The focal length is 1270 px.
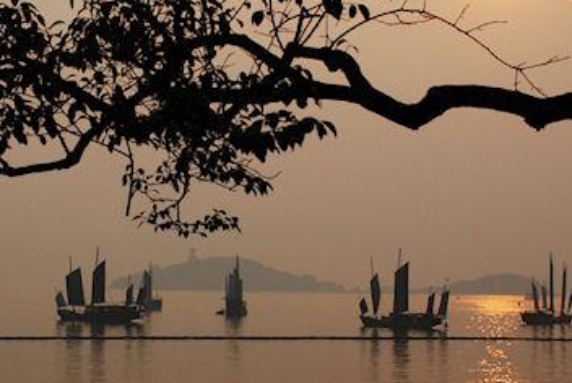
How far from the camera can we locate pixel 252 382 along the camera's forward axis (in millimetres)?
73350

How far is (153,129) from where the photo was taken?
417 inches

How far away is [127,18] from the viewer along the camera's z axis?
11.5m

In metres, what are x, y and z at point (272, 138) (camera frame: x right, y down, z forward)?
(-0.12, -0.43, 10.35)

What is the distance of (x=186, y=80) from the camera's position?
34.9ft

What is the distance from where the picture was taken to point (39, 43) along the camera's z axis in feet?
37.2

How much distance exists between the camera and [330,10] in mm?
10222

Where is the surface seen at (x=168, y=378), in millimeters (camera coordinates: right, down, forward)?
(-7067, 11259, 75667)

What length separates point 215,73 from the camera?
34.7ft

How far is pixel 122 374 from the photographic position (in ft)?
260

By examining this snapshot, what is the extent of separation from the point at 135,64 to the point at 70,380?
64072 millimetres

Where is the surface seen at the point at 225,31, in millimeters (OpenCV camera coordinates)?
(-520, -1360, 10791)

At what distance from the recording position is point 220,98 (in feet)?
33.6
